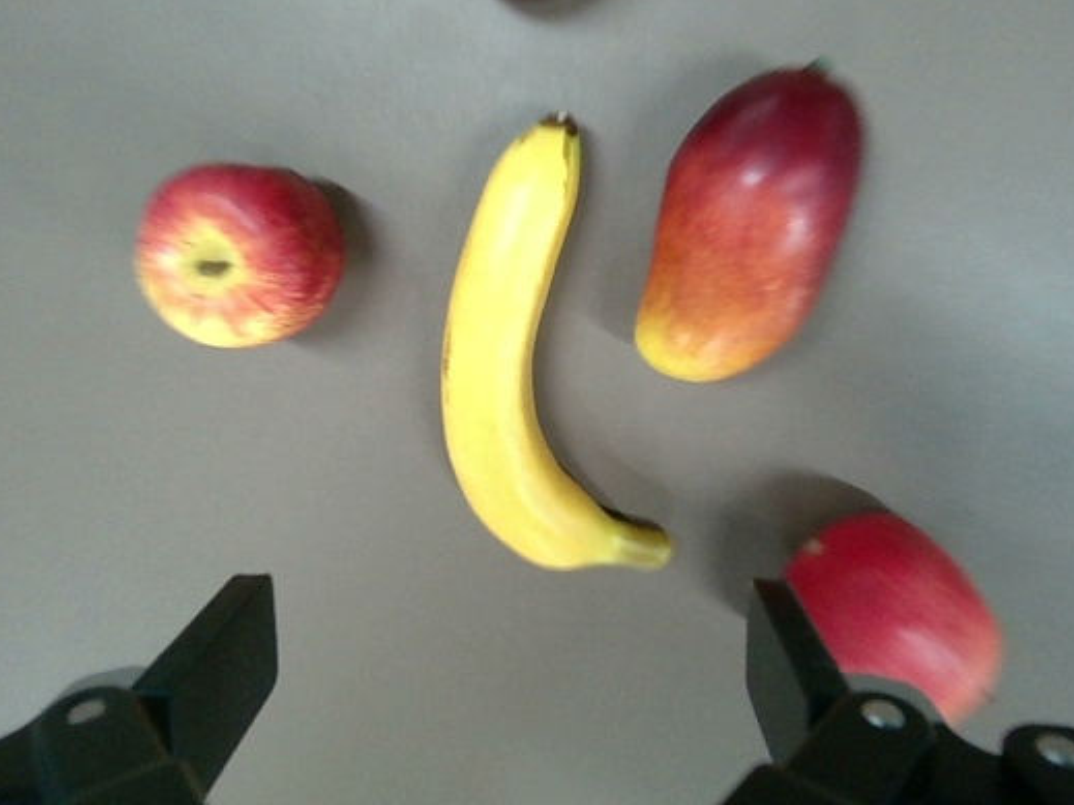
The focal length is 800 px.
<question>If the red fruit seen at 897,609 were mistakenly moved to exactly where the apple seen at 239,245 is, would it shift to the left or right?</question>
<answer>left</answer>
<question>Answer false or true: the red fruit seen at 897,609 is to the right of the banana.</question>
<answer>true</answer>
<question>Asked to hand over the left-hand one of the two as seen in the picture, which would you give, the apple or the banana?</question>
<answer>the apple</answer>
